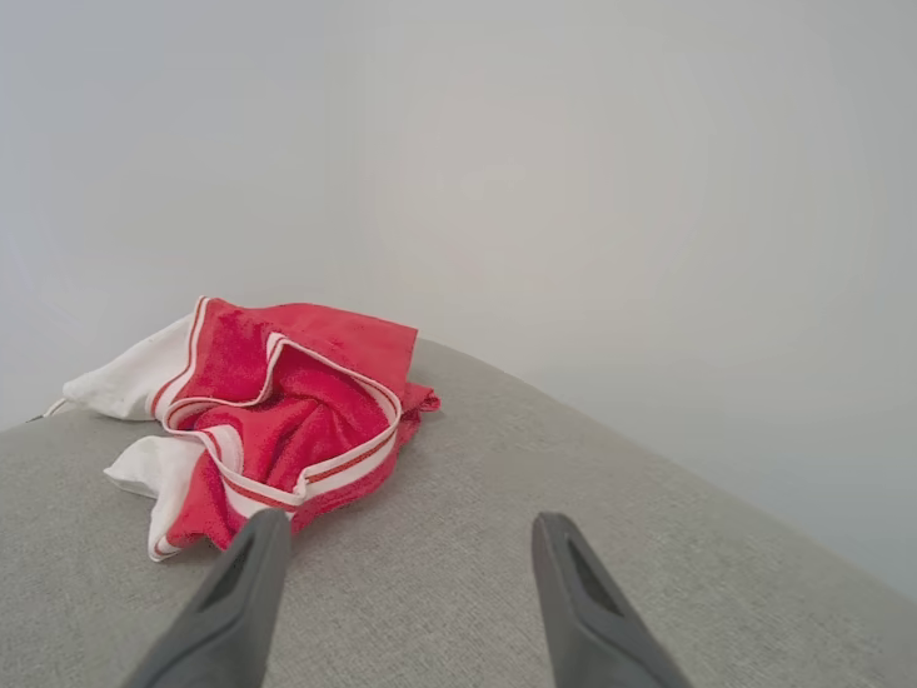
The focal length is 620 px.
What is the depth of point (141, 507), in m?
0.341
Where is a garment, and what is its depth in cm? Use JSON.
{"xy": [284, 402], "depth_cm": 34.8}
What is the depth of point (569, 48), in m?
0.557
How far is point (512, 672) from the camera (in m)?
0.246
